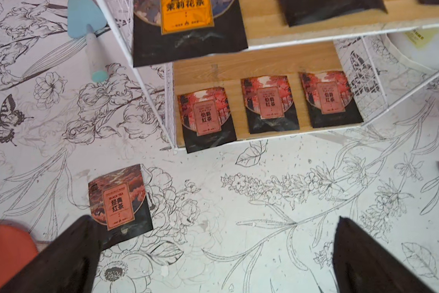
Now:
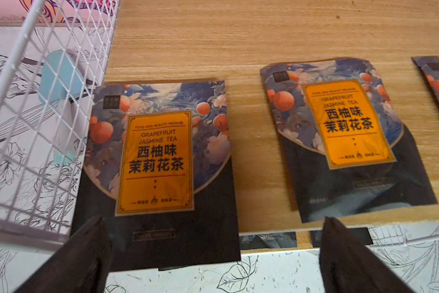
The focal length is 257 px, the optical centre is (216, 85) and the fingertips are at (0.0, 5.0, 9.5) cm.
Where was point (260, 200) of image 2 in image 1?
[260, 22]
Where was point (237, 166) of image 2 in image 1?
[243, 4]
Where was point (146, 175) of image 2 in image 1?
[179, 10]
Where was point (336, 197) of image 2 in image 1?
[313, 9]
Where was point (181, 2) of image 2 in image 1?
out of view
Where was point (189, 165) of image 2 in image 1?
[208, 2]
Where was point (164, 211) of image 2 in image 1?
[194, 28]
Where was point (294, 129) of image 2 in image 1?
out of view
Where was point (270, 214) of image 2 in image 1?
[268, 29]
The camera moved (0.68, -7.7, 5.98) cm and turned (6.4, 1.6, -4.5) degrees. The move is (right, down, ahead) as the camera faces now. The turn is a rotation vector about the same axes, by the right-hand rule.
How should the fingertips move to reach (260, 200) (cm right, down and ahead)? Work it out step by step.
Match in image 1: (260, 22)
Lens distortion: small, but non-square pixels can throw off triangulation
Estimated depth ≈ 13.5 cm
Right of the camera ≈ 2.3 cm
Down from the camera ≈ 5.7 cm
Offset = (right, down, depth) - fingertips = (2.3, 5.7, 13.5) - (0.0, 5.0, 9.5) = (2.3, 0.7, 4.0) cm
If I closed now, would that point be between the fingertips? no
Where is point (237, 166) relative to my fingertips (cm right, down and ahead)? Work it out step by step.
Match in image 1: (243, 4)
Lens distortion: small, but non-square pixels can throw off triangulation
Estimated depth ≈ 14.4 cm
Right of the camera ≈ 1.2 cm
Down from the camera ≈ 4.2 cm
Offset = (right, down, depth) - fingertips = (1.2, 4.2, 14.4) - (0.0, 5.0, 9.5) = (1.2, -0.8, 4.9) cm
If I closed now, would that point be between the fingertips? no
